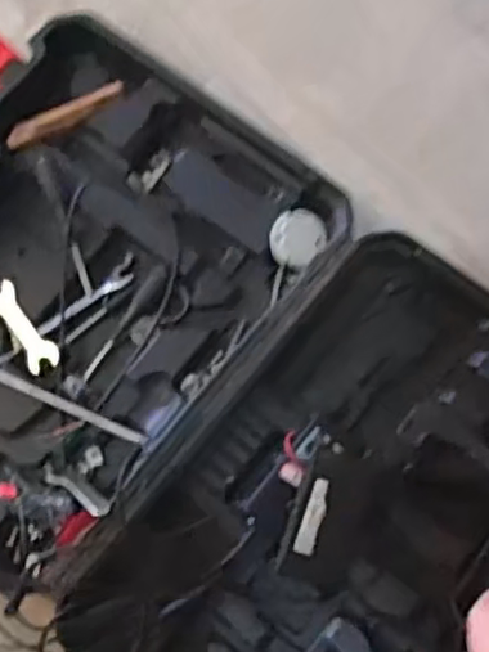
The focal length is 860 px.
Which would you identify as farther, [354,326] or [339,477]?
[354,326]

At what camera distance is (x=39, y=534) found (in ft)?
2.17

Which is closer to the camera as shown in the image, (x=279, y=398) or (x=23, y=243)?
(x=279, y=398)

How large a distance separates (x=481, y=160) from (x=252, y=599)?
429 mm

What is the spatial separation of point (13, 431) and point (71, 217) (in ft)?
0.60

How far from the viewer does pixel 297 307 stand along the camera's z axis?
2.243 ft

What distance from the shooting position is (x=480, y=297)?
2.313ft

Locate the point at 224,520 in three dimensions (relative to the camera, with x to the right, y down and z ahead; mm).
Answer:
(-16, 152, 658)

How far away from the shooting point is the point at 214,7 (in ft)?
2.75

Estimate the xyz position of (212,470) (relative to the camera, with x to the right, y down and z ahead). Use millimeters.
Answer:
(-25, 112, 660)

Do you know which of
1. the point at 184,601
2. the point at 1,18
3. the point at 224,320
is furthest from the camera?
the point at 1,18

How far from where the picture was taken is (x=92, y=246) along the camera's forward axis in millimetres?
731

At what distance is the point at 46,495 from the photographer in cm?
67.1

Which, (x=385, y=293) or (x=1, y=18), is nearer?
(x=385, y=293)

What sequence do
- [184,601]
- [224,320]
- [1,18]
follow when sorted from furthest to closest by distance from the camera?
[1,18] > [224,320] > [184,601]

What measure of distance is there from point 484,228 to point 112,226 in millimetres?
317

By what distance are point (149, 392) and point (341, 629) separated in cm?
24.0

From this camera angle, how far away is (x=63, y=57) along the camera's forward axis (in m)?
0.77

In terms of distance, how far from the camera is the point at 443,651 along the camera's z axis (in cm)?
63.4

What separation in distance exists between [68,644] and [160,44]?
1.737ft

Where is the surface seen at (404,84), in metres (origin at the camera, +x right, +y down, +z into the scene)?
(0.144, -0.216, 0.807)

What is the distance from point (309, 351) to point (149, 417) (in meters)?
0.14

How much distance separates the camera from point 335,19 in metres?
0.84
